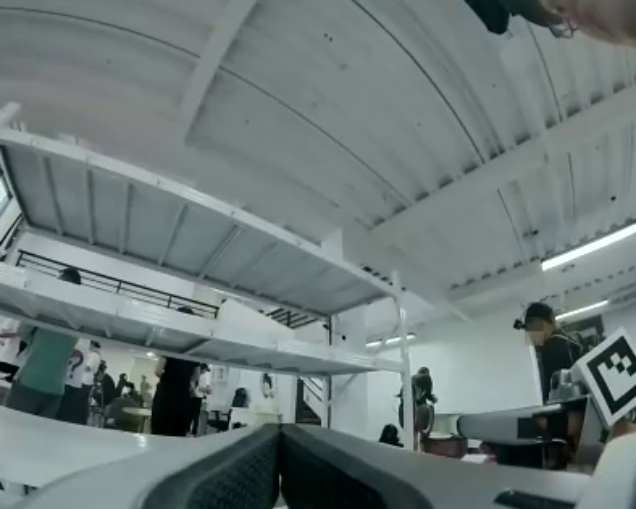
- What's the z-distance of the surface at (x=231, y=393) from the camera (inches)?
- ~161.0in
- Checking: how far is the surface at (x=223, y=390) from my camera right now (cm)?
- ~425.2cm
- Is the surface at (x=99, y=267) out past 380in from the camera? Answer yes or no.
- no
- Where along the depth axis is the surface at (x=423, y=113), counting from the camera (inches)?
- ~61.8in
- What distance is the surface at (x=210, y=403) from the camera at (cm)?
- ~415.0cm
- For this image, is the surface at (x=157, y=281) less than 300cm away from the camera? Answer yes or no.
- no
